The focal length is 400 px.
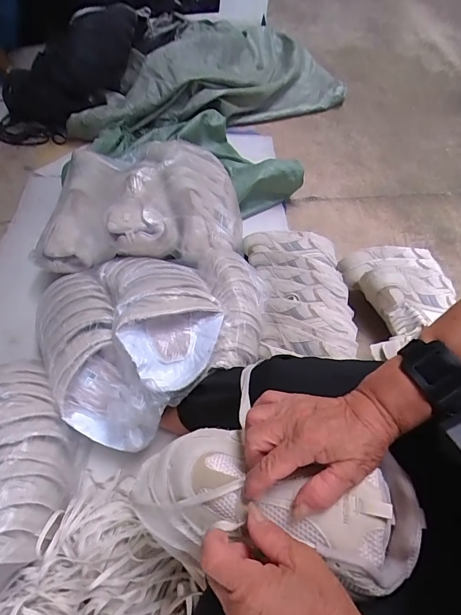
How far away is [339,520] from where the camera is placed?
308mm

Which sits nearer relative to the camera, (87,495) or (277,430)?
(277,430)

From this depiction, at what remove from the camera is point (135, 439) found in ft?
2.248

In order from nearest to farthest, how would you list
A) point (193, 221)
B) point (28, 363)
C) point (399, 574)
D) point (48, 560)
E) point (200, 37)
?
point (399, 574) < point (48, 560) < point (28, 363) < point (193, 221) < point (200, 37)

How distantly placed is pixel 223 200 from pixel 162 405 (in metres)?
0.552

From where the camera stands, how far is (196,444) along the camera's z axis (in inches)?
14.83

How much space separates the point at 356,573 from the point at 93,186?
920 mm

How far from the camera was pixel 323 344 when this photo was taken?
752 mm

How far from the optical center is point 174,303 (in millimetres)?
722

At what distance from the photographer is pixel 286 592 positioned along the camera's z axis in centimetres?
25.4

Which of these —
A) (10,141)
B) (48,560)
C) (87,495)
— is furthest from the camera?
(10,141)

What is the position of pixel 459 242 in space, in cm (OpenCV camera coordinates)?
(64.2, -18.2, 112.3)

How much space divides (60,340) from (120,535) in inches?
13.70

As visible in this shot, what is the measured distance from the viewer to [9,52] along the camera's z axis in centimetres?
164.8

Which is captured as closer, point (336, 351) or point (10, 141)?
point (336, 351)

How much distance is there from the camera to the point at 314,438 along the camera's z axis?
1.020 ft

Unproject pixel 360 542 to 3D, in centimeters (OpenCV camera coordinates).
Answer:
(9.7, 17.6, 29.9)

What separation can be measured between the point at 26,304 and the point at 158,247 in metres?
0.356

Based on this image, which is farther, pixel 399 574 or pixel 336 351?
pixel 336 351

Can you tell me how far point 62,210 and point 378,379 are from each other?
827mm

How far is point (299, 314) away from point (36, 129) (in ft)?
4.090

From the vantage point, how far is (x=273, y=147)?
1.405 metres

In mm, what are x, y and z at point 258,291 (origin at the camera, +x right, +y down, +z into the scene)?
(60, -33, 846)
